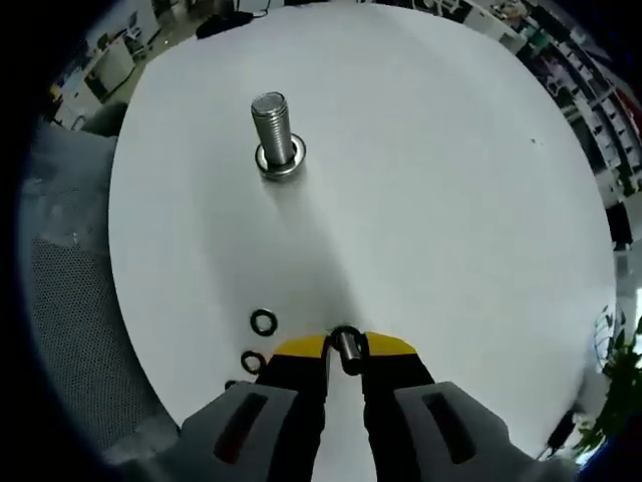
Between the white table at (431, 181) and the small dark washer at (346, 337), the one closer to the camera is the small dark washer.
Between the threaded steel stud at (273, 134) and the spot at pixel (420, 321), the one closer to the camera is the threaded steel stud at (273, 134).
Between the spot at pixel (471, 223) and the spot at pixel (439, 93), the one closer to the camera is the spot at pixel (471, 223).
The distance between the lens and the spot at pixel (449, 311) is 14.2 cm.
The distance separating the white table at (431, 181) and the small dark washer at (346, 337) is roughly 13.7 cm.
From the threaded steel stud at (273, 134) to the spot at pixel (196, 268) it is 10.6 cm.
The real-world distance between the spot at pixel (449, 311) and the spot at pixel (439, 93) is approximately 23.9 cm.
